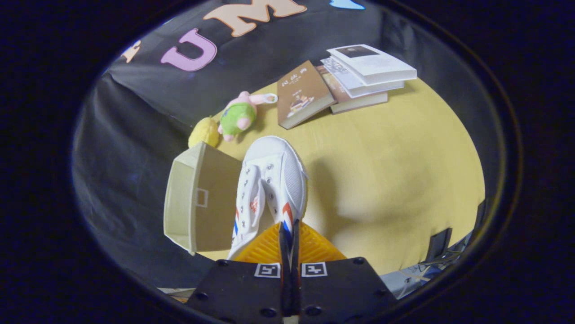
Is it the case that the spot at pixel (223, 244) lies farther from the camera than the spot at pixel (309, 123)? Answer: no
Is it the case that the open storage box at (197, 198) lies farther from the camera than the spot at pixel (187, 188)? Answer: no
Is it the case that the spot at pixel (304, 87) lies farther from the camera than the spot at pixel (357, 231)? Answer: yes
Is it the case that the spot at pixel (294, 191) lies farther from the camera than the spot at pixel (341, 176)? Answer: no
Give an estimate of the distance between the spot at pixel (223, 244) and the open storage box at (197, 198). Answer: 131 mm
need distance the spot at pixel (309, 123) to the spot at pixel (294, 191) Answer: 297 mm
